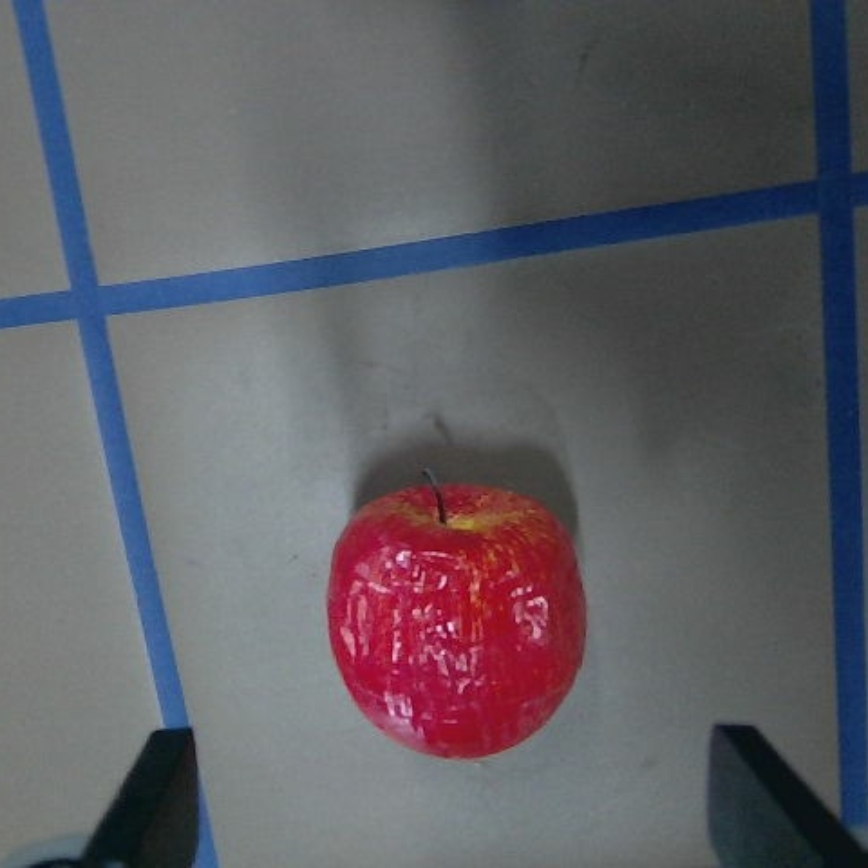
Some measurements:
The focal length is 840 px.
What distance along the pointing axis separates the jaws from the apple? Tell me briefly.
The apple is 2.4 inches ahead.
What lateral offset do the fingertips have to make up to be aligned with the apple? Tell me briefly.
Just about 0.2 inches right.
